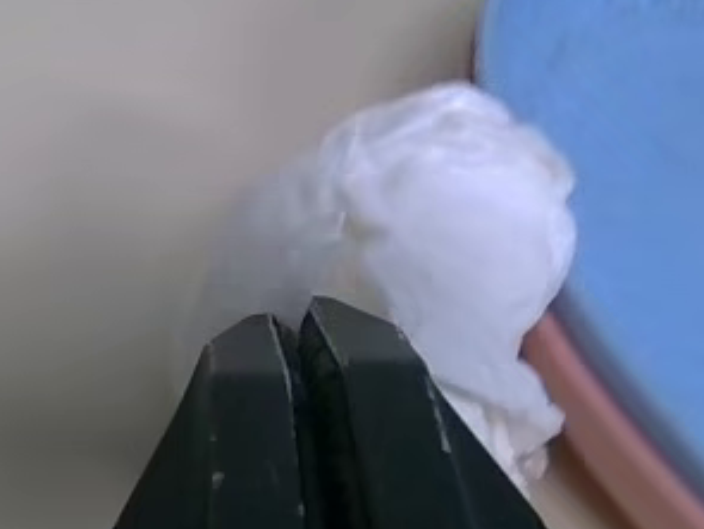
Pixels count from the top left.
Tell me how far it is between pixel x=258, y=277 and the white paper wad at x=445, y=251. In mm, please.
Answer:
22 mm
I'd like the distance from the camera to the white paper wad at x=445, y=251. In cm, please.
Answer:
10.9 cm
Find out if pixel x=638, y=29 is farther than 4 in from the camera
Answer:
yep
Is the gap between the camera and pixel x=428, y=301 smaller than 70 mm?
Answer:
nope
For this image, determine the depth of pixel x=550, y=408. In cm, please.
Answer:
11.4 cm
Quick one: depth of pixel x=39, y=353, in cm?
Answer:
13.3 cm
